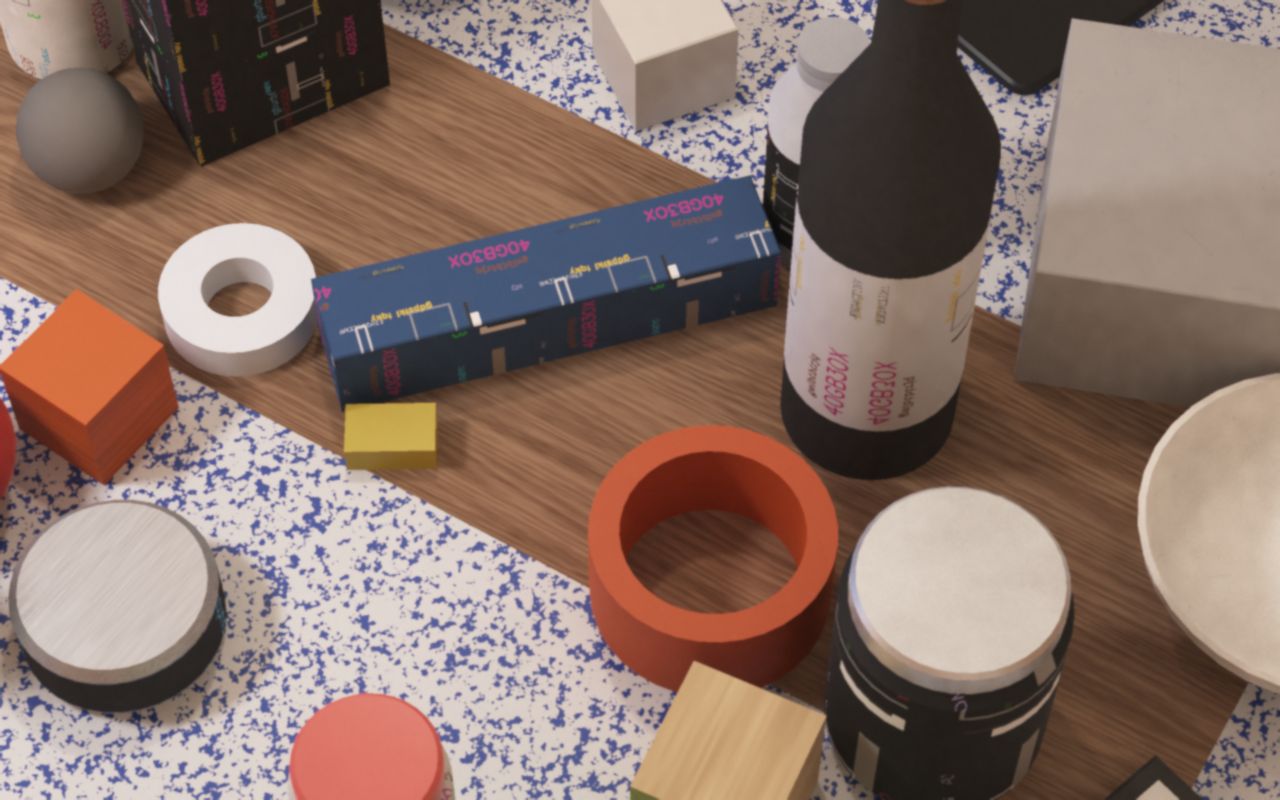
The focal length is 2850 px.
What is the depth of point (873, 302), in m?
1.11
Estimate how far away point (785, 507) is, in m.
1.18
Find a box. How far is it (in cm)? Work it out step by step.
Position in the image: (547, 292)
Edge pixels: (323, 345), (774, 237)
Span in pixels = sqrt((774 - 323)**2 + (345 - 237)**2) = 464 px
Physical span ~ 20.0 cm
Distance = focal length * physical span / span in pixels = 2850 * 20.0 / 464 = 122.8 cm
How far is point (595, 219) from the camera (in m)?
1.24
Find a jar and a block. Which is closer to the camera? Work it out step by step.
Jar: at (947, 646), depth ~ 104.4 cm
Block: at (89, 386), depth ~ 118.5 cm
Depths: 104.4 < 118.5
Answer: jar
